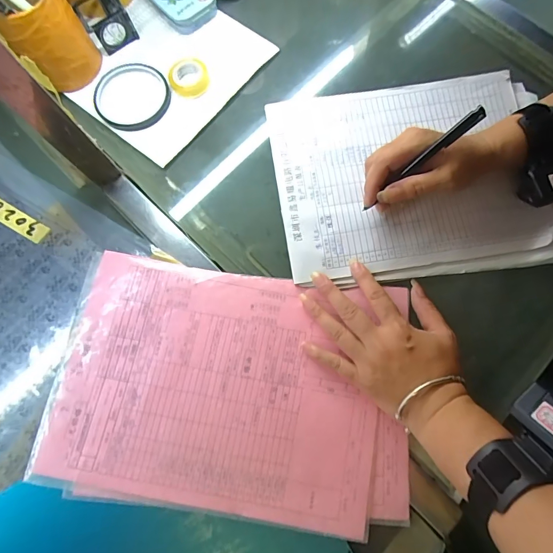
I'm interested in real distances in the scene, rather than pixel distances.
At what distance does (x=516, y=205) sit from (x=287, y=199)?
24.6 centimetres

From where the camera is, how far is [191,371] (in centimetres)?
36.6

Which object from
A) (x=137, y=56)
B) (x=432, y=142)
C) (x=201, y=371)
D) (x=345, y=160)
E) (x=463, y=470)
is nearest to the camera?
(x=463, y=470)

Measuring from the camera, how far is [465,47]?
0.459 meters

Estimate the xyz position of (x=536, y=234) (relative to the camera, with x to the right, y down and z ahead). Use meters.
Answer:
(0.273, -0.044, 0.371)

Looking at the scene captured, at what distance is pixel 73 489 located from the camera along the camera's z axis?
13.64 inches

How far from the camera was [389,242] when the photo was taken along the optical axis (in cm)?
38.3

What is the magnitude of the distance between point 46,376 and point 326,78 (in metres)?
0.700

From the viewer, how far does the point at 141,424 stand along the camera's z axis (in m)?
0.358

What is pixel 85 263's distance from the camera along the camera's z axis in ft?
1.302

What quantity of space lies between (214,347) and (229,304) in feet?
0.145

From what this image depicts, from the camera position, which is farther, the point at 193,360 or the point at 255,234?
the point at 255,234

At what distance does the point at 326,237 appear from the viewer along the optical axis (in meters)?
0.389

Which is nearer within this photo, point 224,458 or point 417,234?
point 224,458

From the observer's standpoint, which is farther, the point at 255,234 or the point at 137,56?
the point at 137,56

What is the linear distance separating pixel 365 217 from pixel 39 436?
37.0cm

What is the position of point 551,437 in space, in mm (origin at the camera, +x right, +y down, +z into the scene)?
(185, 108, 241)

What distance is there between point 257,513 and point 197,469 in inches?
2.56

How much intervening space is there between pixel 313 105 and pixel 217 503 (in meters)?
0.414

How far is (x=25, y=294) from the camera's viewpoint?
393 millimetres

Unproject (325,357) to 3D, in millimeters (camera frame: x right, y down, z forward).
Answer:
(47, 77, 354)

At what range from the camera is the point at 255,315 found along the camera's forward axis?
375mm

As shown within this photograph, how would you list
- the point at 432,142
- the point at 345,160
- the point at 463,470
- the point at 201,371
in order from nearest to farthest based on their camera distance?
the point at 463,470, the point at 432,142, the point at 201,371, the point at 345,160
